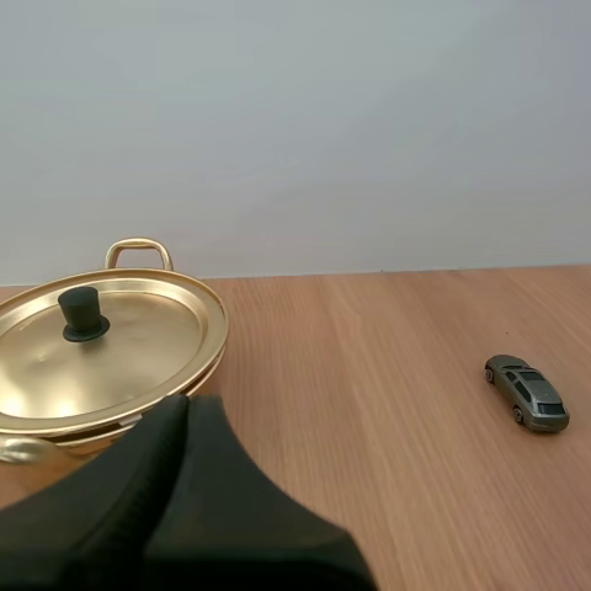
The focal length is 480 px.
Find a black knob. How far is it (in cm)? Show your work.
Pixel: (85, 315)
Endpoints: (79, 287), (87, 340)
Apparent span = √((87 − 79)² + (340 − 287)²) = 54 px
Actual span ≈ 3.0 cm
Distance = focal length × actual span ÷ apparent span = 480 × 3.0 ÷ 54 = 26.7 cm
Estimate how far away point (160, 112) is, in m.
0.423
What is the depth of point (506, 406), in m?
0.318
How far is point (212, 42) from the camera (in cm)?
39.4
